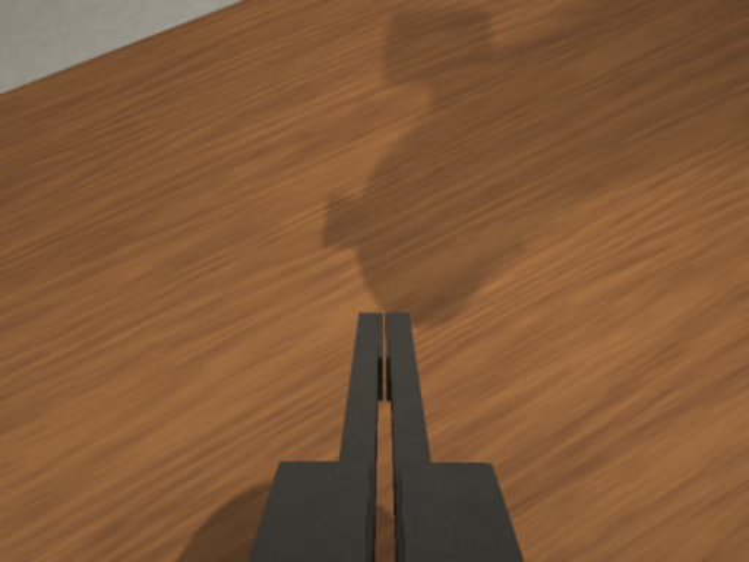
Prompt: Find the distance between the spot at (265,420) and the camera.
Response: Somewhere near 6.4 inches.

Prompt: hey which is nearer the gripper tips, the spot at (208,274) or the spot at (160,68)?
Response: The spot at (208,274) is nearer.

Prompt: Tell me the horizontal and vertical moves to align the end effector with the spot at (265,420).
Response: 2.2 inches left and 2.3 inches down.

